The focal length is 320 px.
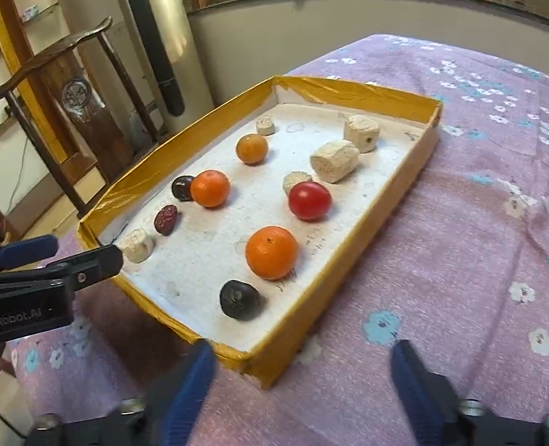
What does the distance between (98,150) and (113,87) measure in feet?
3.941

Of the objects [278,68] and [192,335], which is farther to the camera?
[278,68]

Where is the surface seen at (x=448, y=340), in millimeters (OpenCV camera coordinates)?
(102, 67, 156)

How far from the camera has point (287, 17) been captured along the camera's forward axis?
4.577 ft

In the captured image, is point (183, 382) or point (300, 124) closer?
point (183, 382)

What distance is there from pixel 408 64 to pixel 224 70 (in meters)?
1.728

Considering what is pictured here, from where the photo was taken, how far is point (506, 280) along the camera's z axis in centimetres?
17.2

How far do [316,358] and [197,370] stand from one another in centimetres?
9.7

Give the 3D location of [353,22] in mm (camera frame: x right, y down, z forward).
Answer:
(337, -944, 1220)

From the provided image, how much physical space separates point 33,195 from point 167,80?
1.033 meters

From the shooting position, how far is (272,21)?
4.798 feet

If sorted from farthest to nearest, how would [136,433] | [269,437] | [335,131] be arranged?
[335,131]
[269,437]
[136,433]

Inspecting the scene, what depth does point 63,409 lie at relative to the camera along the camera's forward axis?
0.532ft

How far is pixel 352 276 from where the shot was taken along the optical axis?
20.4cm

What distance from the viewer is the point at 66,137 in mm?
1593

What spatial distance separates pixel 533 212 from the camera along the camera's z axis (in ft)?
0.662

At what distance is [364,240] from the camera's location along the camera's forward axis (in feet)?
0.652
